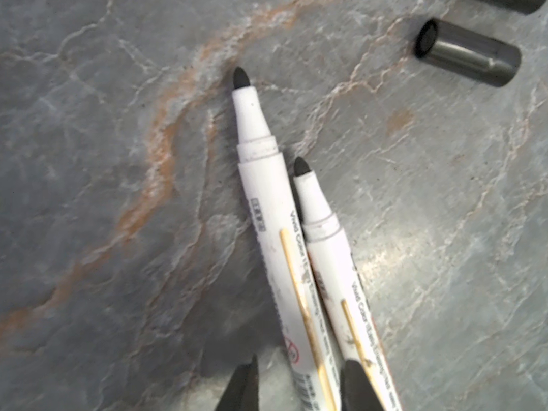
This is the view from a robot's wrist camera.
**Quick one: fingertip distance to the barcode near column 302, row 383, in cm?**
Approximately 1.7 centimeters

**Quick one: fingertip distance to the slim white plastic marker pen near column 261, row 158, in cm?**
Approximately 6.0 centimeters

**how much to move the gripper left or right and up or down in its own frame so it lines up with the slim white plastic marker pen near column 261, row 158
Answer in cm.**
Left by 0.8 centimeters and up by 5.1 centimeters

